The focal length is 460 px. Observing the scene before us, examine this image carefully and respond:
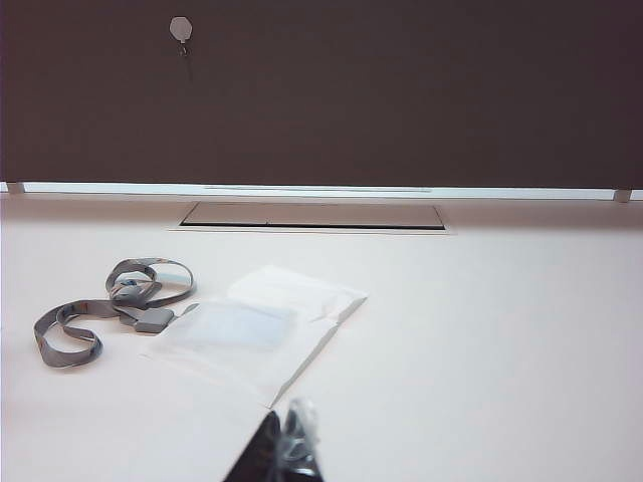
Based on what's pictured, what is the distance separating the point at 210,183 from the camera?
74.3cm

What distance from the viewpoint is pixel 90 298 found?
18.33 inches

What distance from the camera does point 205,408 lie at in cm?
33.0

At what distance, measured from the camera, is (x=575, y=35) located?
0.64 metres

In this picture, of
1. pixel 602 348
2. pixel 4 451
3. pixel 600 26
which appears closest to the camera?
pixel 4 451

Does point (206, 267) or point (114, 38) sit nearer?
point (206, 267)

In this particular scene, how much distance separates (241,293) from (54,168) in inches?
18.41

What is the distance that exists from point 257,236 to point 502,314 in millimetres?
321

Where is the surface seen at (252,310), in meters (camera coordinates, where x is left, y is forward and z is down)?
(0.072, 0.441, 0.069)

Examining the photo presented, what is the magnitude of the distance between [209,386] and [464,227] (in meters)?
0.43

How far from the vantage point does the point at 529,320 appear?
0.43 metres

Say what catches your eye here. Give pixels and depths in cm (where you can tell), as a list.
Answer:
- ID card (236,323): 42.1 cm
- flat cable hatch (312,215)
- grey lanyard (112,306): 43.1 cm

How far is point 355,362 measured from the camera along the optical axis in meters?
0.38

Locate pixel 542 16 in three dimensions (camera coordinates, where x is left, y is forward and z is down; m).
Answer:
(-0.294, 0.628, -0.305)

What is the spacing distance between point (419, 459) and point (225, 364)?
0.17 meters

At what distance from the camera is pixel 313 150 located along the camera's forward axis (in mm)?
717

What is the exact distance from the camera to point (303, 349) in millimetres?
390
